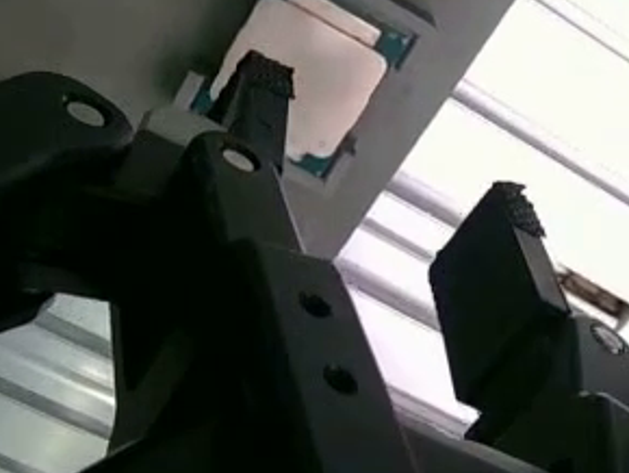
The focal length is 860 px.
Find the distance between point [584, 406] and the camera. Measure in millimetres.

105

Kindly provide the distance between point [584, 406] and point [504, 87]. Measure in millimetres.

186

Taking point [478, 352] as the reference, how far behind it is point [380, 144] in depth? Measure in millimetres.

141

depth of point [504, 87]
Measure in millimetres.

275

